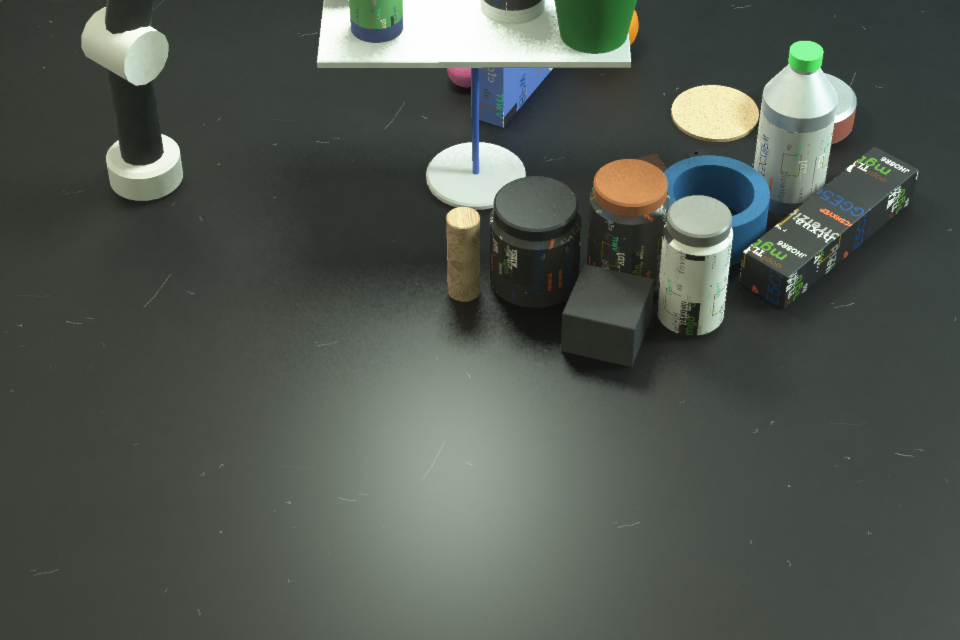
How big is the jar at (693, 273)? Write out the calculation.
Real size ~ 12.7 cm
Edge pixels: (686, 334), (702, 196)
Size in the image = sqrt((702 - 686)**2 + (334 - 196)**2) = 139 px
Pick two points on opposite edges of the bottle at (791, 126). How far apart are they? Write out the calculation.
Real size ~ 6.7 cm
Edge pixels: (759, 122), (832, 133)
Size in the image = sqrt((832 - 759)**2 + (133 - 122)**2) = 74 px
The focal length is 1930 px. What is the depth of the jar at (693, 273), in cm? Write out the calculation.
Distance = focal length * real size / size in the image = 1930 * 12.7 / 139 = 176.3 cm
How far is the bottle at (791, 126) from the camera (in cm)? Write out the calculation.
Distance = focal length * real size / size in the image = 1930 * 6.7 / 74 = 174.7 cm
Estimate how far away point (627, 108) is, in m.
1.959
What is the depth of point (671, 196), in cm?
178.7
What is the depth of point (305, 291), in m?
1.768
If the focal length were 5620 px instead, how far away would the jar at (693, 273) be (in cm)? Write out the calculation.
Distance = focal length * real size / size in the image = 5620 * 12.7 / 139 = 513.5 cm
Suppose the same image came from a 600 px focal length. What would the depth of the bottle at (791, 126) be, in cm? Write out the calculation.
Distance = focal length * real size / size in the image = 600 * 6.7 / 74 = 54.3 cm
